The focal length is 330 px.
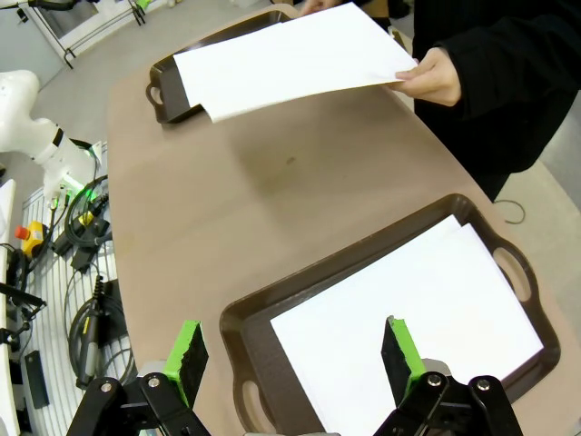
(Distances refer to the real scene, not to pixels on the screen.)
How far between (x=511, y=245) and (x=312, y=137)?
36.5 centimetres

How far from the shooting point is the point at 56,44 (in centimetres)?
271.4

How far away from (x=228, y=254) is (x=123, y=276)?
0.201 metres

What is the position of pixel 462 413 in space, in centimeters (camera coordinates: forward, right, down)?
(7.9, 5.2, 5.7)

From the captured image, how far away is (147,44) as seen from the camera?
2637mm

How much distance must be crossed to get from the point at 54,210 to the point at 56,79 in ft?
11.590

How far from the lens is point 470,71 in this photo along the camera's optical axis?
1.086 feet

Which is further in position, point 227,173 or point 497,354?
point 227,173

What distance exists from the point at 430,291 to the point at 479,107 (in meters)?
0.251

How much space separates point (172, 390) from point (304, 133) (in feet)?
1.717

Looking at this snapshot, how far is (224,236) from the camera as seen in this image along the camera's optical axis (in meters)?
0.502

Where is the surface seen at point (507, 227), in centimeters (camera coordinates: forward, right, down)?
(40.2, 31.2, 0.2)

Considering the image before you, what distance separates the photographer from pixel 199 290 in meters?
0.470

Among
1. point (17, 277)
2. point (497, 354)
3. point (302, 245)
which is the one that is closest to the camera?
point (497, 354)

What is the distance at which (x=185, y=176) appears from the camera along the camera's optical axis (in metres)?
0.576

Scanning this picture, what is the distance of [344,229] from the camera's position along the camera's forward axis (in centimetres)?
46.7

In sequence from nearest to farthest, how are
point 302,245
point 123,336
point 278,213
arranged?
point 302,245, point 278,213, point 123,336

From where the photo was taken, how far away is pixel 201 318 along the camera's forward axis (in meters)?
0.449

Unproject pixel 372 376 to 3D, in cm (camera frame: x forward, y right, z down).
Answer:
(36.4, 9.9, 18.4)

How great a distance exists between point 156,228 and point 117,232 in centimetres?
9.3

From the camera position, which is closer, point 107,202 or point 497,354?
point 497,354

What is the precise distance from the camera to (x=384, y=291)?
0.410m

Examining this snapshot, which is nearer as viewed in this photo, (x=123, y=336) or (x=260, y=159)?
(x=260, y=159)
